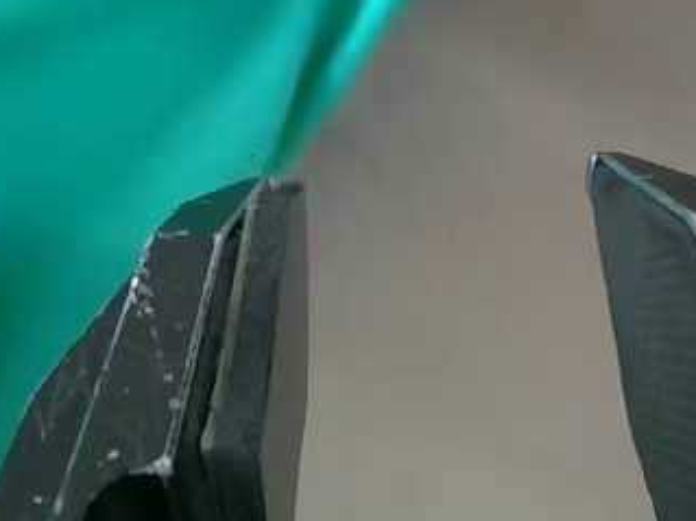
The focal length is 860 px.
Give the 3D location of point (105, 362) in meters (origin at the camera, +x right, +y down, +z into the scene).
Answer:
(-0.018, 0.007, 0.064)

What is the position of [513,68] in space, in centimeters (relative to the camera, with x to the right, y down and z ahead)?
(4.6, -5.3, 23.0)

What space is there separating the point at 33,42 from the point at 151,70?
2.0cm

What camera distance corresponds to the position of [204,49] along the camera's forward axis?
5.78 inches

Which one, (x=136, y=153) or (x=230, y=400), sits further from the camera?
(x=136, y=153)

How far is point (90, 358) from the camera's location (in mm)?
65

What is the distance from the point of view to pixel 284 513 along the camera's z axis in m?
0.069

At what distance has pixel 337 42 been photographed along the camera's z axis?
16.3cm

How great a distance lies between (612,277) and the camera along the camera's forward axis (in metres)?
0.094

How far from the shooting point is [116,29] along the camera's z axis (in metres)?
0.138

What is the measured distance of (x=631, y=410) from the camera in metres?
0.090

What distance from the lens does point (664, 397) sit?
0.079 m

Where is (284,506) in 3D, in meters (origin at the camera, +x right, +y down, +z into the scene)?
(-0.005, 0.019, 0.069)

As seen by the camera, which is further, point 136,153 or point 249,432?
point 136,153

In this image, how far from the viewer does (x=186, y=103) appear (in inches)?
5.57

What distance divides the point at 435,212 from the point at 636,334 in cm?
10.5

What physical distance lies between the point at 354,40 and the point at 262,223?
0.316 feet
